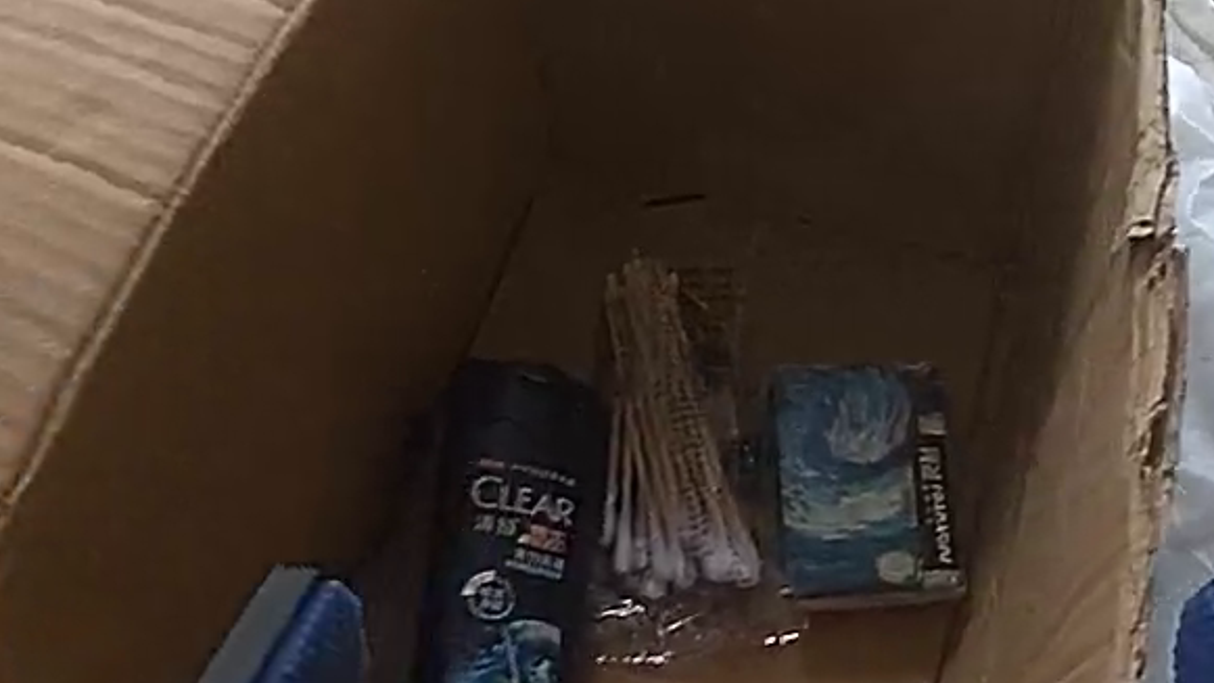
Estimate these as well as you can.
- As the camera sees it, on which side, left or right, is the dark shampoo bottle at (500, 623) free to be touched without a sideways swipe also catching the starry-night tissue pack?
- left
- Suppose the picture is spun 180°: on which side of the dark shampoo bottle at (500, 623) does the starry-night tissue pack land, right or left?
- left
- To slide the open cardboard box at (266, 163) away from the centre of the photo, which side of it should I push, left or right?
- right
